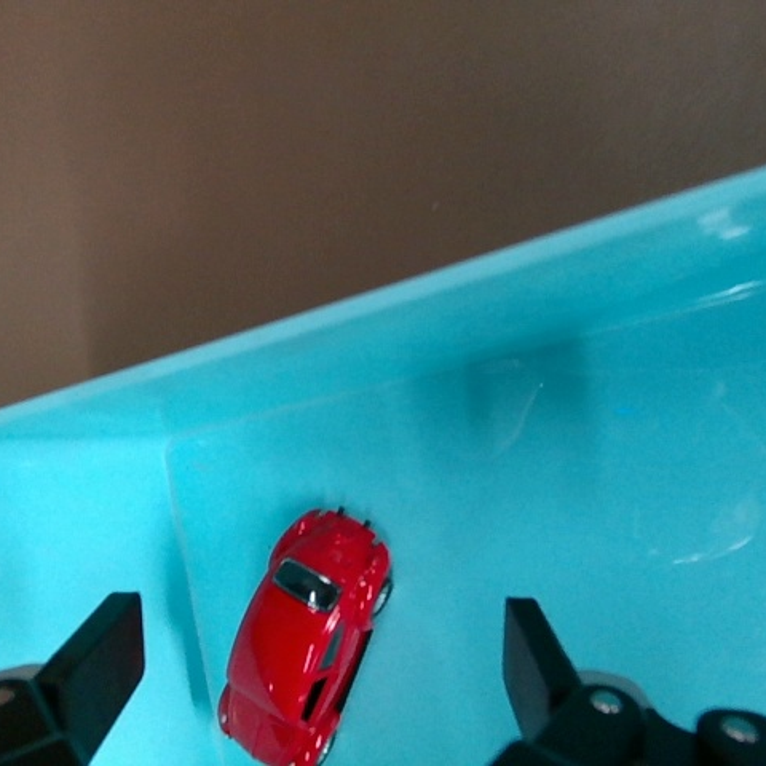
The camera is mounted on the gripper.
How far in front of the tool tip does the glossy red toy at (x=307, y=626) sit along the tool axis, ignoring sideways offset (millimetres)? 65 millimetres
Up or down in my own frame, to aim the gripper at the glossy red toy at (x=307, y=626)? down
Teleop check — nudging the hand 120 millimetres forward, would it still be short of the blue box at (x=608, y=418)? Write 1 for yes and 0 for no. 0
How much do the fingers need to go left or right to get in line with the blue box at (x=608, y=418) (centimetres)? 9.8 centimetres right
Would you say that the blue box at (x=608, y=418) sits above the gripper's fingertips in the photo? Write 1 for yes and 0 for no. 1
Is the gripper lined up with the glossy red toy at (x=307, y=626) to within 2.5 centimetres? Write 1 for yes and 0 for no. 0
